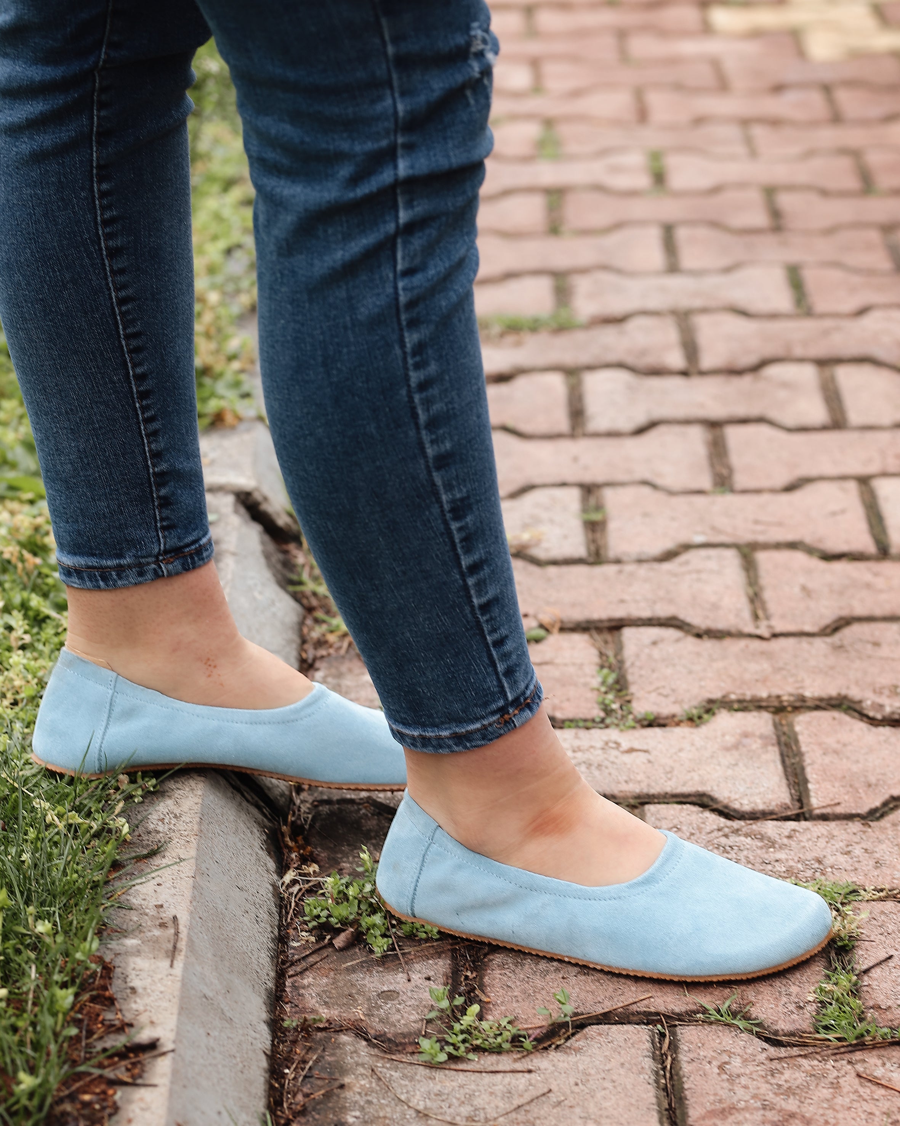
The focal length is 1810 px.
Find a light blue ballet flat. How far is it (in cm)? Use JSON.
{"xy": [612, 919], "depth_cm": 94.9}
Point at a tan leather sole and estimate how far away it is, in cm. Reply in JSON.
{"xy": [618, 970], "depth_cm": 95.7}
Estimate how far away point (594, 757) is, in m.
1.136
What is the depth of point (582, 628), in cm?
126.9
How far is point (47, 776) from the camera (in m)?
1.013
